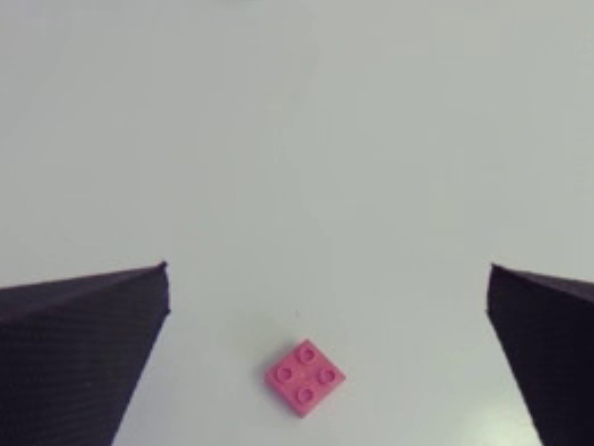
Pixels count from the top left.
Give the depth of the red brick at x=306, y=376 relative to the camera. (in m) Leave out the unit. 0.273
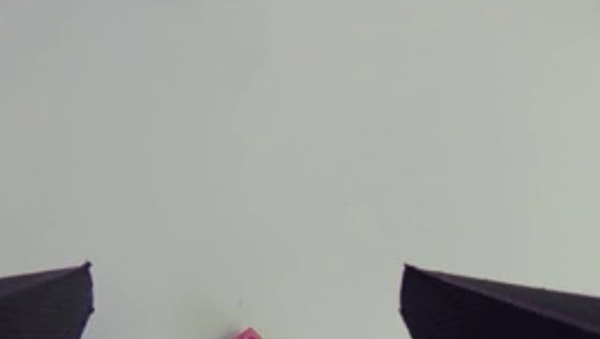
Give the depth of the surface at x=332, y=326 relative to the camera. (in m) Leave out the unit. 0.295
